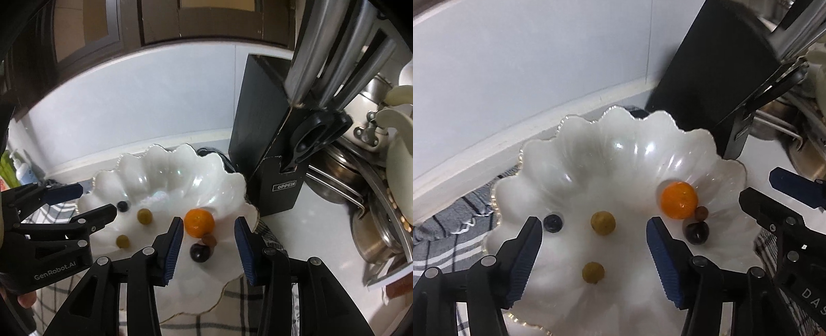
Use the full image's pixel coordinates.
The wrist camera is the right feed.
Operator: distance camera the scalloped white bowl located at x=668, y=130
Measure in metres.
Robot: The camera is 0.267 m from the scalloped white bowl located at x=668, y=130.
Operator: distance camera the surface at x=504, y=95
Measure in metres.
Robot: The camera is 0.219 m from the surface at x=504, y=95.
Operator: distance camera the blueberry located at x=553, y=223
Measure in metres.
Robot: The camera is 0.223 m from the blueberry located at x=553, y=223.
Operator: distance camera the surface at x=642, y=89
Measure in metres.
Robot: The camera is 0.346 m from the surface at x=642, y=89.
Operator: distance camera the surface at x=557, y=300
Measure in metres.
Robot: The camera is 0.167 m from the surface at x=557, y=300.
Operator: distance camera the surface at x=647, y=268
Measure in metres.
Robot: The camera is 0.211 m from the surface at x=647, y=268.
